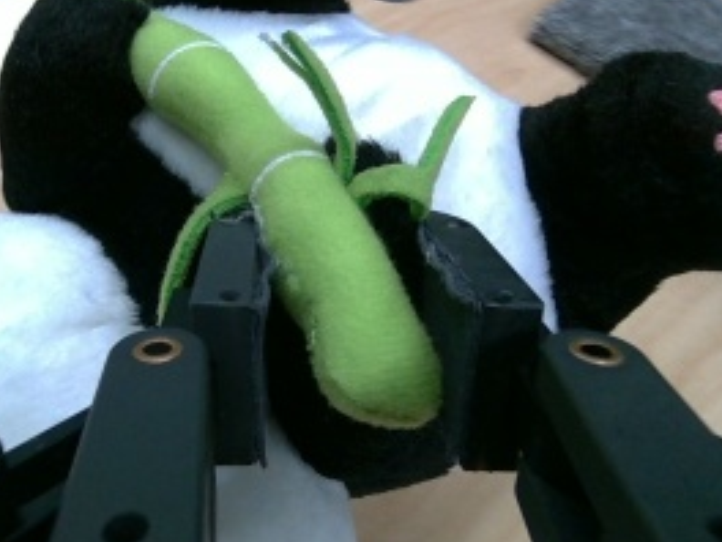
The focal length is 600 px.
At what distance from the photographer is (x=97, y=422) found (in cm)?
5.8

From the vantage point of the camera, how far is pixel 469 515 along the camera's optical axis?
0.215 m

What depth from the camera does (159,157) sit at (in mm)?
107

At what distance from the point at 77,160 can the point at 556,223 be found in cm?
9.6

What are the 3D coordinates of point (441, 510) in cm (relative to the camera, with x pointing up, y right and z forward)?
(-8.3, 2.7, 21.4)

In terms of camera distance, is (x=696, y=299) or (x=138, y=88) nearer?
(x=138, y=88)

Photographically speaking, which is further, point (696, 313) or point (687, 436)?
point (696, 313)

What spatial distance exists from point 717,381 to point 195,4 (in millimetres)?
258

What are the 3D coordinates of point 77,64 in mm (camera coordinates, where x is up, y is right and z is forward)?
(38, -52, 102)

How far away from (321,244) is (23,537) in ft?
0.166

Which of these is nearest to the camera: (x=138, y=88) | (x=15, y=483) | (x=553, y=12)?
(x=15, y=483)

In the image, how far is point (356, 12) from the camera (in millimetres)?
355

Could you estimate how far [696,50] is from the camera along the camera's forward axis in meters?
0.380

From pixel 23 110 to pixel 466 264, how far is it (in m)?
0.087

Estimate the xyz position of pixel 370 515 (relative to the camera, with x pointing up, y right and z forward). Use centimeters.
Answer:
(-8.3, 0.2, 20.6)

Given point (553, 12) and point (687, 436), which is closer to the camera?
point (687, 436)

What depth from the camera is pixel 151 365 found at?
0.066m

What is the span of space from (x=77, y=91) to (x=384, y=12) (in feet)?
0.966

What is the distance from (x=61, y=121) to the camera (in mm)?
107

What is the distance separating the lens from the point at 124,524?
4.9cm

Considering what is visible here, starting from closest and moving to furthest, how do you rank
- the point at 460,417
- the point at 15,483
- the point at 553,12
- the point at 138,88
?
the point at 15,483
the point at 460,417
the point at 138,88
the point at 553,12

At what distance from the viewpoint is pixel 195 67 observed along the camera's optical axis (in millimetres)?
99

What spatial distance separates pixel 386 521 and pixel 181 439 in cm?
16.6
